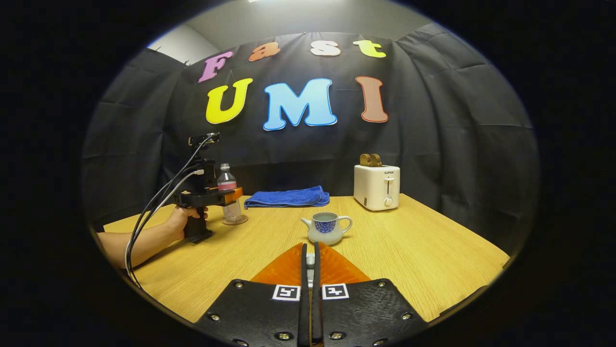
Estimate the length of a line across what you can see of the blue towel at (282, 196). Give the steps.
Actual size ≈ 33.9 cm
Edges: (248, 198), (329, 195)
Apparent size = sqrt((329 - 248)^2 + (198 - 195)^2) = 81 px
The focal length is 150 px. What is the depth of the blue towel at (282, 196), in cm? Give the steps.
Depth = focal length * actual size / apparent size = 150 * 33.9 / 81 = 62.8 cm
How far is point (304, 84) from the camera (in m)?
0.653
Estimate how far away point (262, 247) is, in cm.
29.5
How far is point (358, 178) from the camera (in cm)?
58.3
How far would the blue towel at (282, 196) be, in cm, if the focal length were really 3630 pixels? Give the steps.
Depth = focal length * actual size / apparent size = 3630 * 33.9 / 81 = 1519.2 cm
